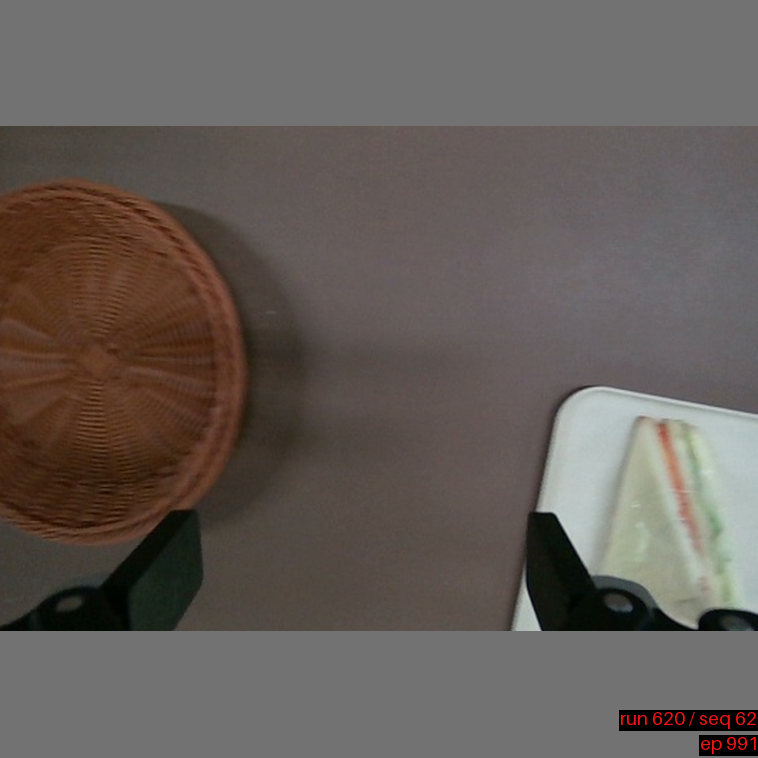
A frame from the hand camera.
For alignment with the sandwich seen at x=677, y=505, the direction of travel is right.
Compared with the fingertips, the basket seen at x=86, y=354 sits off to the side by 267 mm left.
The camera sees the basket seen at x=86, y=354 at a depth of 479 mm.
